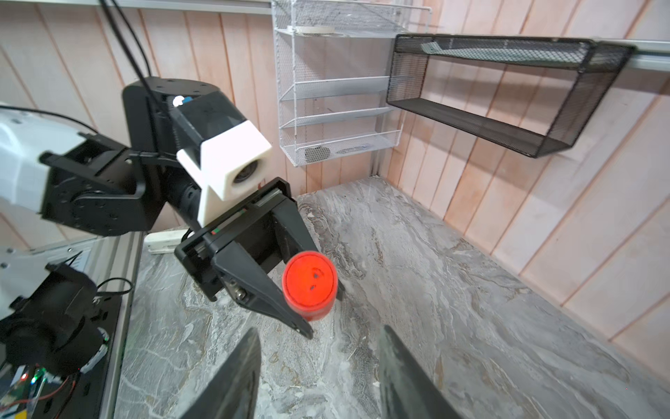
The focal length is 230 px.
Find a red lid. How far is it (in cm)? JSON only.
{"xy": [310, 274], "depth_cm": 13.8}
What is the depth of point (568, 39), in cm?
29.4
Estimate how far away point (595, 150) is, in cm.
38.4
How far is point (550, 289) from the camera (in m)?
0.46
